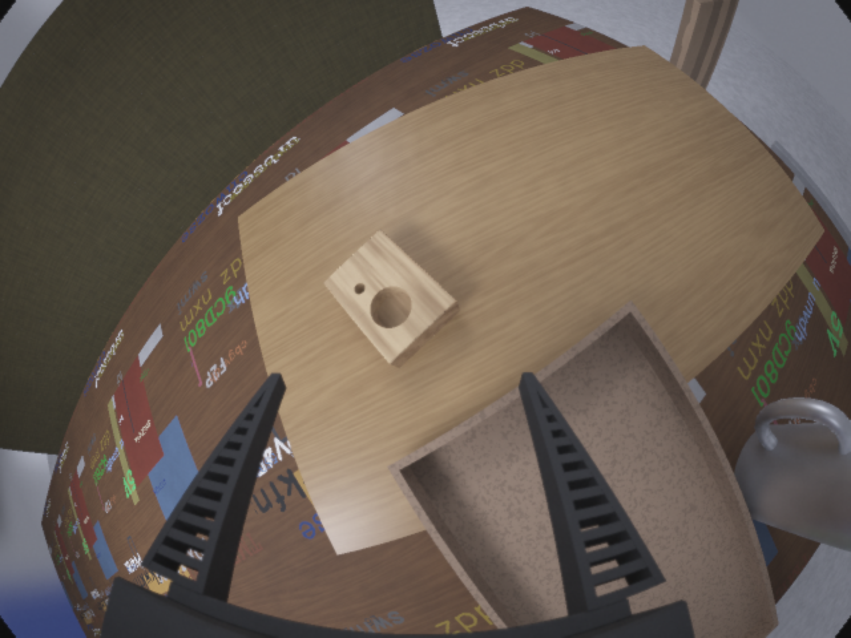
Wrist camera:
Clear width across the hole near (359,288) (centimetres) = 0.8
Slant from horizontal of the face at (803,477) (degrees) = 90
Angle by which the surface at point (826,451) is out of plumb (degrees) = 0
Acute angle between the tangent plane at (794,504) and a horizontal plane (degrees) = 90
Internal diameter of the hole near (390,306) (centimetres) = 2.6
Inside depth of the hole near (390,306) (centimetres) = 1.4
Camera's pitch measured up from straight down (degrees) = 20
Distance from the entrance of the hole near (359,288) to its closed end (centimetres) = 1.1
